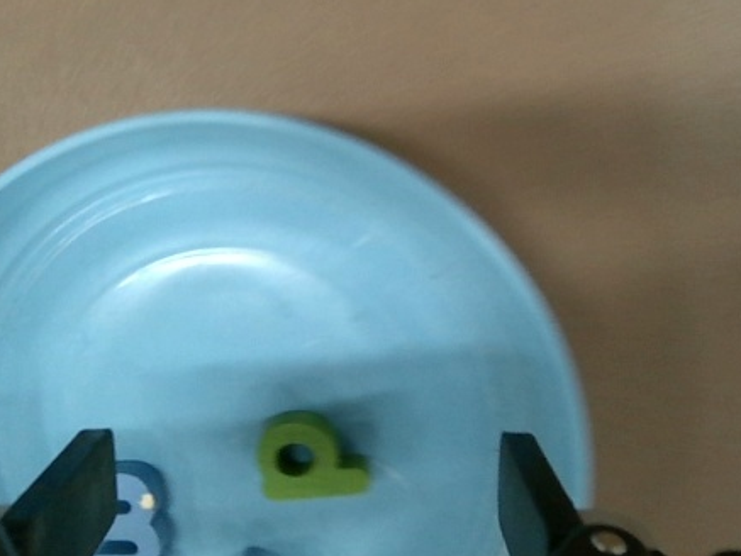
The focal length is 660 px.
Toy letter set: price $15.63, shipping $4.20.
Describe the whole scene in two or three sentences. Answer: A light blue round plate sits on a plain brown surface, partly cut off by the edge of the view. On it are a green letter-shaped piece and a blue piece that looks like a letter B, partly hidden by a gripper finger. The two dark gripper fingers reach in from the bottom left and bottom right.
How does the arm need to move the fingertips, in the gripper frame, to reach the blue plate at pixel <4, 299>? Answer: Left 92 mm, up 36 mm, forward 33 mm
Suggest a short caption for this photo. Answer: Toy letters on a plate
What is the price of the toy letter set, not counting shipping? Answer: The toy letter set costs $15.63.
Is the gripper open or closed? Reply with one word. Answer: Open
